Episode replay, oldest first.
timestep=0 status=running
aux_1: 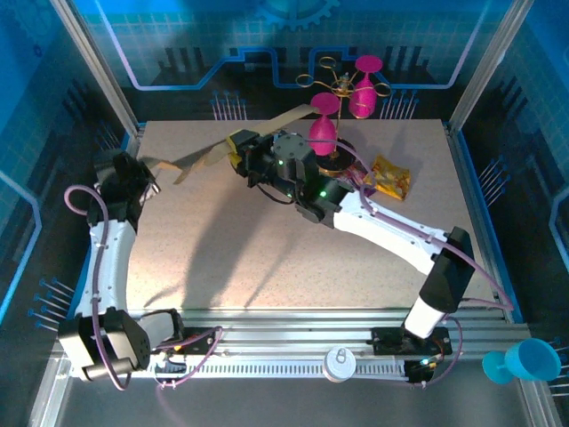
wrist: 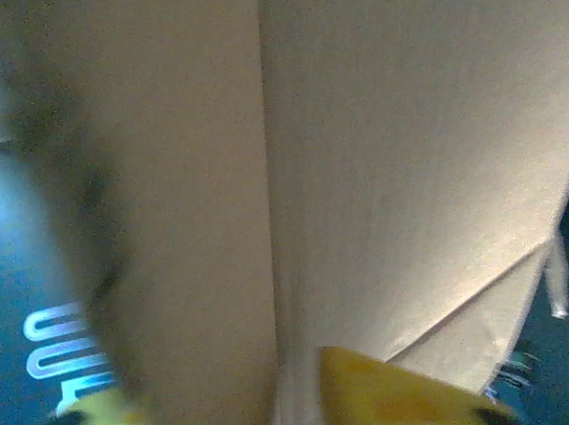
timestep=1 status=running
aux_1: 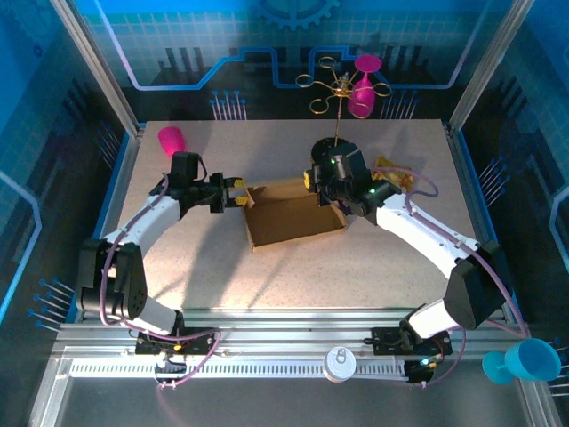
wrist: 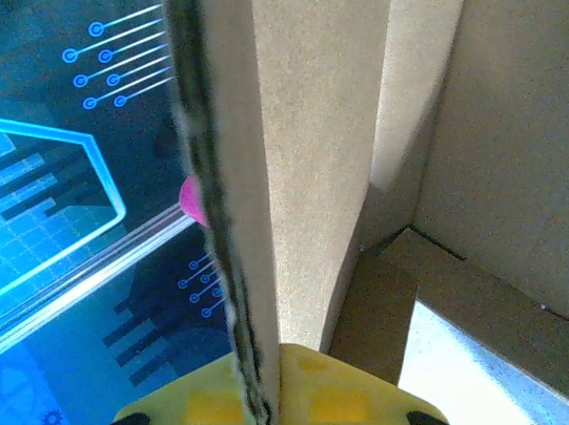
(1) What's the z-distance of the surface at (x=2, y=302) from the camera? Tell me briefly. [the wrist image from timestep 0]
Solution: Looks like 59.1 cm.
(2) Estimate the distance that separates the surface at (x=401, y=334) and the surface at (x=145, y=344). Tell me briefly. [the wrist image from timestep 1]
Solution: I get 57.6 cm.
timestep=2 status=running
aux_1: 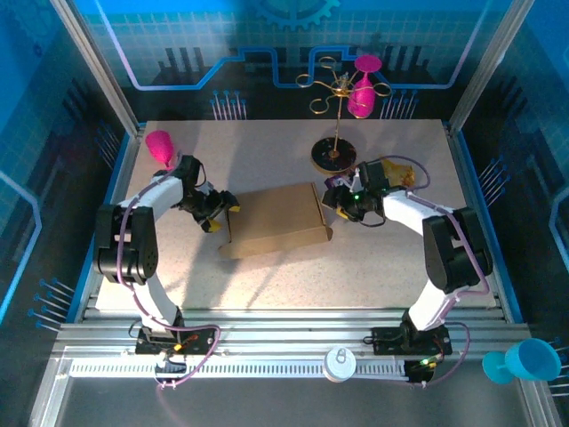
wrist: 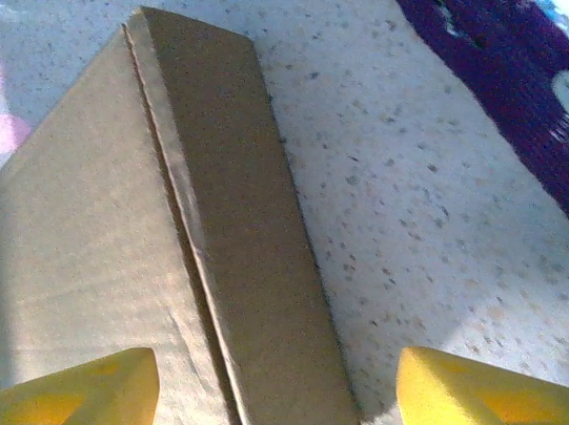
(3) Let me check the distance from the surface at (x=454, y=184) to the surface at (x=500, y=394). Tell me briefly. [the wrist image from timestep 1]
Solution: That's roughly 25.4 cm.
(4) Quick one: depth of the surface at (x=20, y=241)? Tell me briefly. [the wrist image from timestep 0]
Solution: Close to 62.2 cm.
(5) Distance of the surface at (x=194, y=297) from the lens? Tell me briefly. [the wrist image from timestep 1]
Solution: I'd say 77.1 cm.
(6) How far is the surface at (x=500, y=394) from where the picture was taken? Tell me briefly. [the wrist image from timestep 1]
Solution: Somewhere near 41.3 cm.
